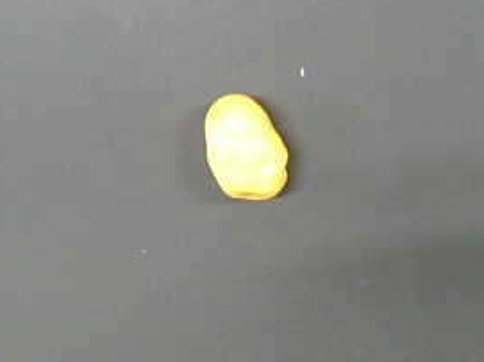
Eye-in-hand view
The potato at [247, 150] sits 58.2 centimetres from the camera.
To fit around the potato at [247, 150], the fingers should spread 7.2 centimetres.
